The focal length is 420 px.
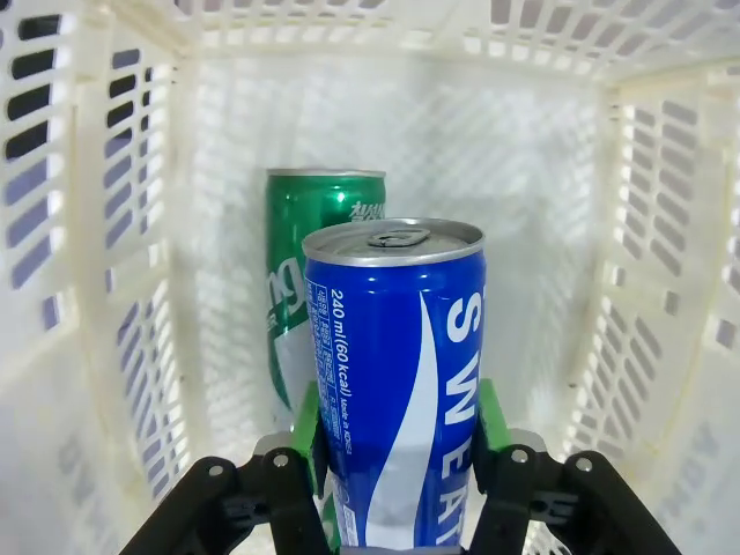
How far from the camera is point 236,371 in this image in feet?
0.74

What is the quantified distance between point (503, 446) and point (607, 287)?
146 mm

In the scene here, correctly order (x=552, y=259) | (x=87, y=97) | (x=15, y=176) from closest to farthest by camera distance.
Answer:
1. (x=15, y=176)
2. (x=87, y=97)
3. (x=552, y=259)

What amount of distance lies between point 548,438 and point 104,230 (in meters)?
0.27

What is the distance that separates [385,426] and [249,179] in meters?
0.14

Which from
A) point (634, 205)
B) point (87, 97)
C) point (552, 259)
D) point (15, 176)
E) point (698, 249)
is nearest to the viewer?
point (15, 176)

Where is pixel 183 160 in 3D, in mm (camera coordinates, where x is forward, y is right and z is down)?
(189, -93, -62)

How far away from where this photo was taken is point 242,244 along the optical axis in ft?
0.67

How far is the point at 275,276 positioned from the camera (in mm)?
168

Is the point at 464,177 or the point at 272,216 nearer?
the point at 272,216

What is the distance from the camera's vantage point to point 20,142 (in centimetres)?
7.9

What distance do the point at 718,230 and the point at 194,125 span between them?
24.1 cm

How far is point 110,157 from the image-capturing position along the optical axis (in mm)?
130

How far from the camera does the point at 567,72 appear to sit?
0.586ft

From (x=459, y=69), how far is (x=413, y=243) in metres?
0.13

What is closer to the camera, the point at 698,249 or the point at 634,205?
the point at 698,249

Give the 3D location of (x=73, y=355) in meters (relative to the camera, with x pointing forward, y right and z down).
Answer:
(0.112, -0.096, 0.023)

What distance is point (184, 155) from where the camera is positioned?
0.620ft

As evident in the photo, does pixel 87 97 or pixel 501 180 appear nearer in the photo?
pixel 87 97

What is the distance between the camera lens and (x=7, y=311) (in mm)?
80

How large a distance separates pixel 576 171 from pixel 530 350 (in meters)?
0.11

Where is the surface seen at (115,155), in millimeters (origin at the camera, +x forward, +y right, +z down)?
(133, -96, -49)

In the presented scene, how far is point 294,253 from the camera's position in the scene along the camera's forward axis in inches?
6.36
